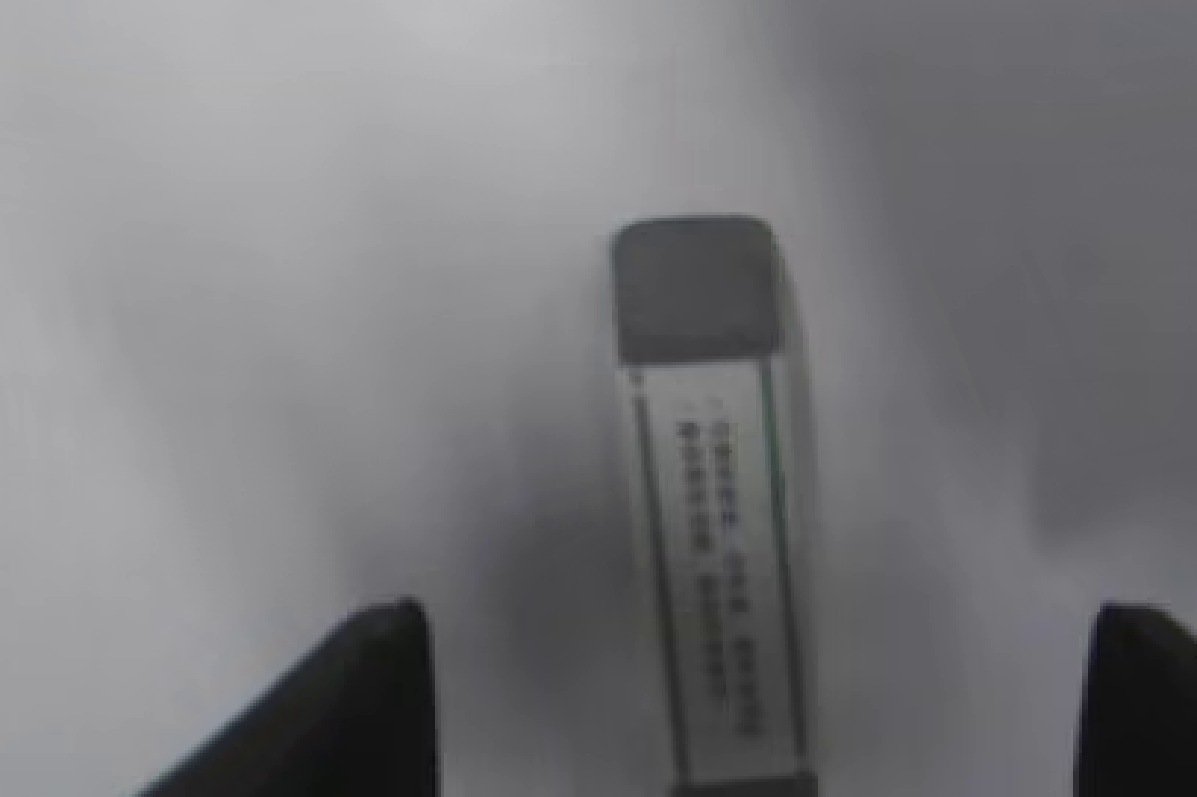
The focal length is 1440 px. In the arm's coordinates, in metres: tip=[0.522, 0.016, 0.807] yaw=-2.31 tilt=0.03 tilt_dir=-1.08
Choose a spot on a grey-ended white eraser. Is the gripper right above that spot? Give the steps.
Grey-ended white eraser: pixel (701, 286)
Going straight down, the gripper lands at: (746, 580)
Error right in the picture ≈ -0.004 m
Error up in the picture ≈ 0.029 m
Picture right, in the arm's axes = (cos(yaw), sin(yaw)) = (cos(-2.31), sin(-2.31)) = (-0.674, -0.739)
Picture up, in the arm's axes = (-sin(yaw), cos(yaw)) = (0.739, -0.674)
Move = error right × picture right + error up × picture up = -0.004 × (-0.674, -0.739) + 0.029 × (0.739, -0.674) = (0.024, -0.017) m
Target = tip + move = (0.522, 0.016) + (0.024, -0.017) = (0.546, -0.001) m
Distance to move = √(0.024² + (-0.017)²) = 0.029 m
Lined up (within 0.02 m)? 0.029 ≥ 0.02, so no
